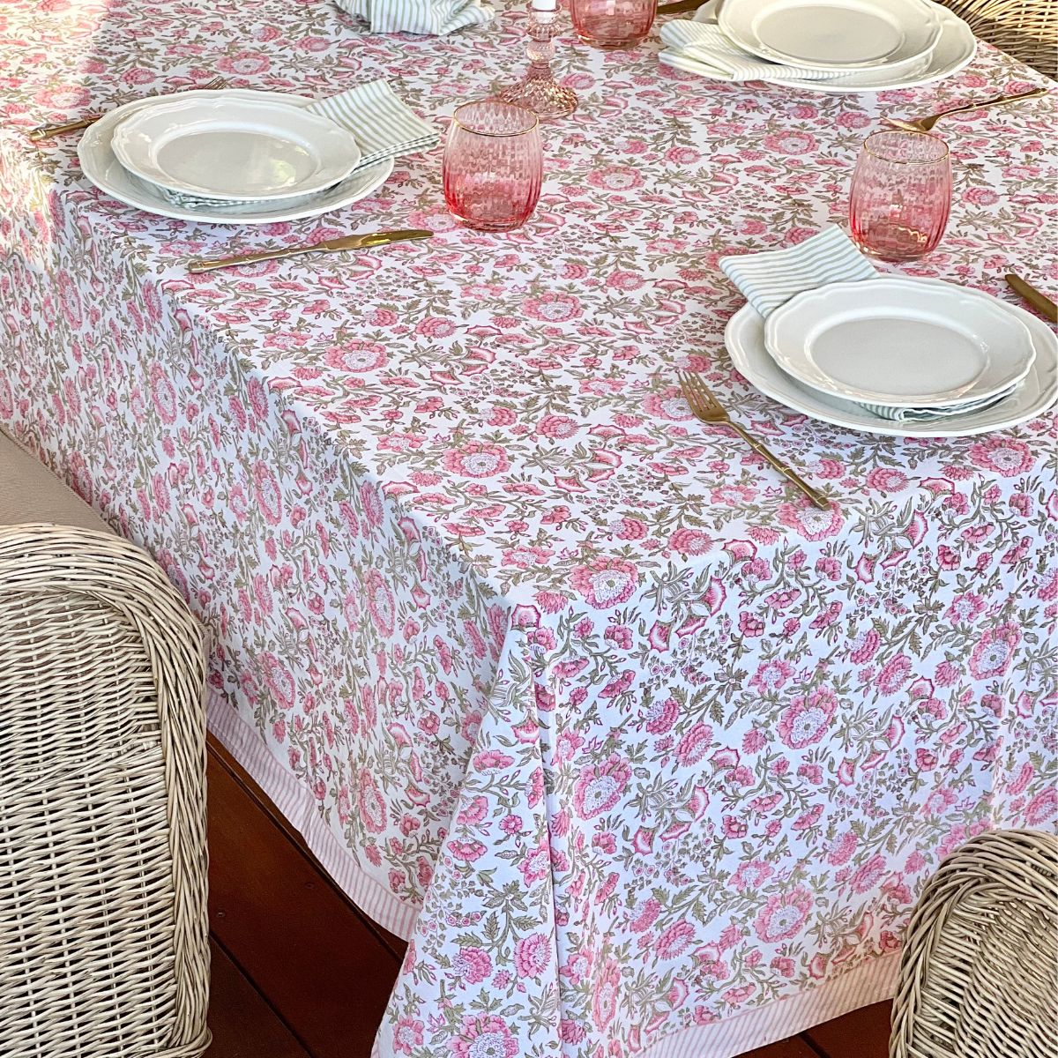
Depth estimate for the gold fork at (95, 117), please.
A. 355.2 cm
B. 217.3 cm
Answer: B.
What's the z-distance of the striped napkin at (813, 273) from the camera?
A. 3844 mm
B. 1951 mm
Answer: B.
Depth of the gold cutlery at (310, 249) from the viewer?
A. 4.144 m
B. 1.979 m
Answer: B.
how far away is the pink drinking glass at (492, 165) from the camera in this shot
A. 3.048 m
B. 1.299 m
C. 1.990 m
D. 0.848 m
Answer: C.
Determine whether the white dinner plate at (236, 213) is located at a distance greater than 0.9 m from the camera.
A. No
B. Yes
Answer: B.
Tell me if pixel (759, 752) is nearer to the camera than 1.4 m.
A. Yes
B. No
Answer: B.
